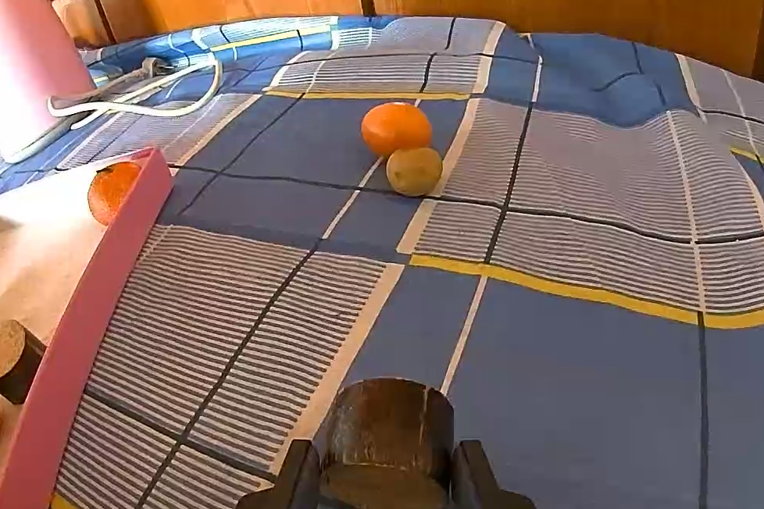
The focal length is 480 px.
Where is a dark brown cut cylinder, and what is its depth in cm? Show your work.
Location: (387, 451)
Endpoints: (324, 441), (451, 455)
Size in the image = sqrt((451 - 324)**2 + (455 - 441)**2) = 128 px
Physical size ~ 3.2 cm
Depth = focal length * physical size / size in the image = 480 * 3.2 / 128 = 12.0 cm
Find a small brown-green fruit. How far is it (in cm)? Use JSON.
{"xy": [414, 170], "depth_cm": 22.2}
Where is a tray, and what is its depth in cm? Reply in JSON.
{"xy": [83, 328], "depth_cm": 17.7}
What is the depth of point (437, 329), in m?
0.177
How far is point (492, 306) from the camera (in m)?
0.182
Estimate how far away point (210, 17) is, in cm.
44.7
